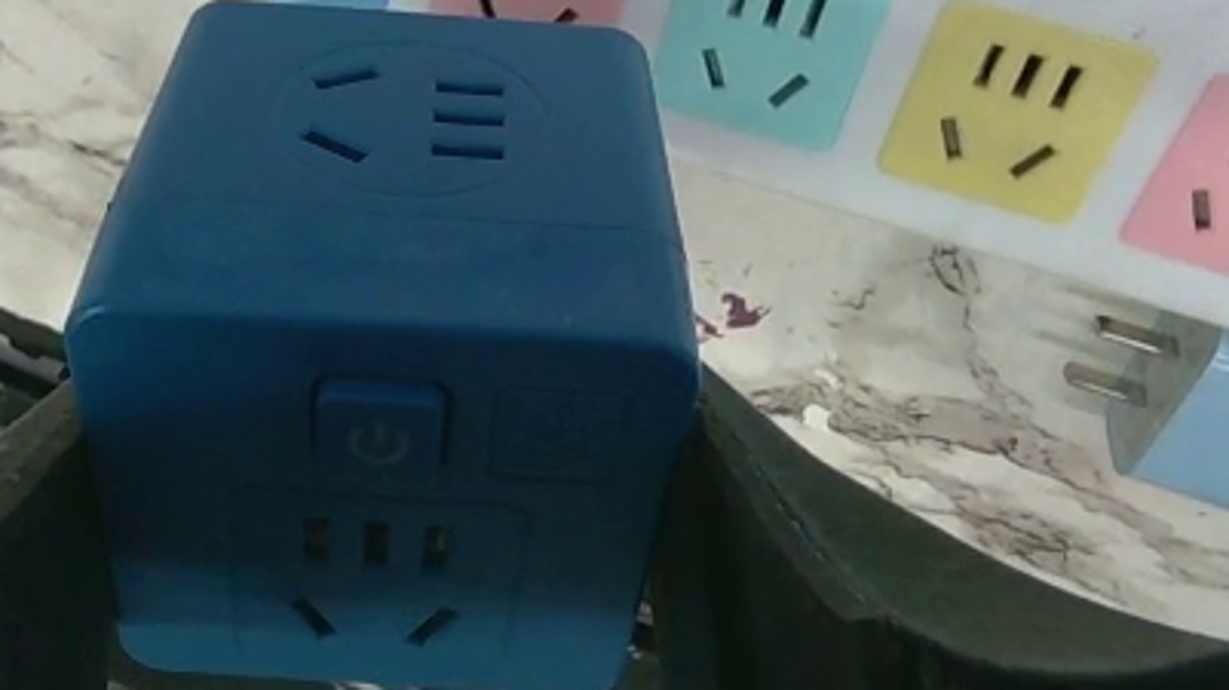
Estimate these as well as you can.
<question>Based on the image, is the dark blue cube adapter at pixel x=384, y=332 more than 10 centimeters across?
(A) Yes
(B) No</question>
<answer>(B) No</answer>
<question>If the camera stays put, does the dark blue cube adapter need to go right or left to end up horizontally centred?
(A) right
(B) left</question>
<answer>(A) right</answer>
